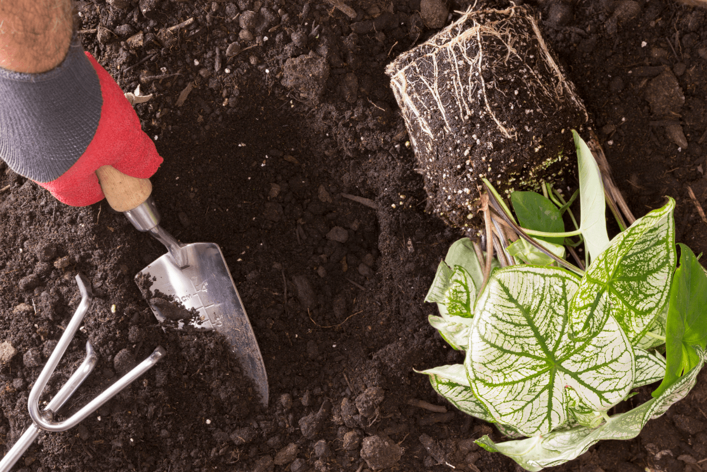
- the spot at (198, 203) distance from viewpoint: 54.1 centimeters
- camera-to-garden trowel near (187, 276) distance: 52.8 centimeters
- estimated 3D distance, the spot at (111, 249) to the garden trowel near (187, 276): 7.4 centimeters
